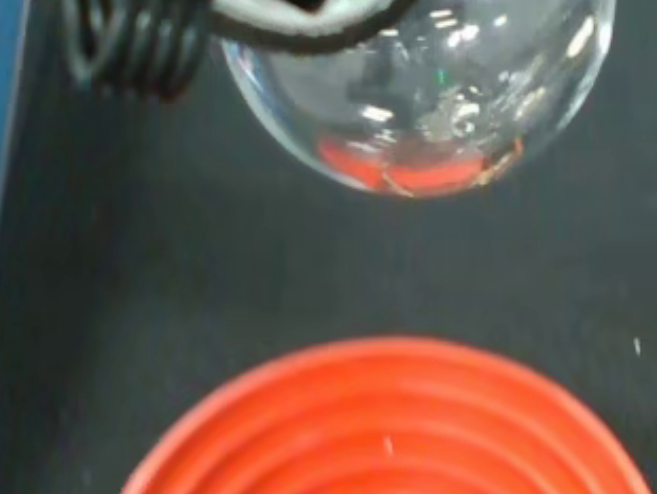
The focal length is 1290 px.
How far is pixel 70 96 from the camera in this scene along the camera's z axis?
0.378m

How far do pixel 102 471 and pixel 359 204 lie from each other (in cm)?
9.9

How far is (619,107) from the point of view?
0.356 meters

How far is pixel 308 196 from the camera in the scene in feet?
1.121

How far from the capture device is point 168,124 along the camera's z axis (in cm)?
36.6

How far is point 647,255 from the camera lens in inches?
12.48

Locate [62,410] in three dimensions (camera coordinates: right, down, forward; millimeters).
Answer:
(-61, 38, 300)

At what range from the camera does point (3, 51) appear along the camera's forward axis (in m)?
0.324

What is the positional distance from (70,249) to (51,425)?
2.22 inches

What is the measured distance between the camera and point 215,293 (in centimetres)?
32.1

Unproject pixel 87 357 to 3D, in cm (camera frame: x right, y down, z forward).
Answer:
(-5.7, 2.6, 31.0)

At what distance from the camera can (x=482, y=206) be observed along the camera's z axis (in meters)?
0.333

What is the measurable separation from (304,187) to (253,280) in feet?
0.112

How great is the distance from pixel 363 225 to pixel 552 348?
0.062 m

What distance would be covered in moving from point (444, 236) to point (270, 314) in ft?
0.162

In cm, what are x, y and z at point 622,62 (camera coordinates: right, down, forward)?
(8.2, -5.2, 36.6)

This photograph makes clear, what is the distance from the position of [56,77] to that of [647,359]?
0.626 ft

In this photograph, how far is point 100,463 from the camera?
0.946ft
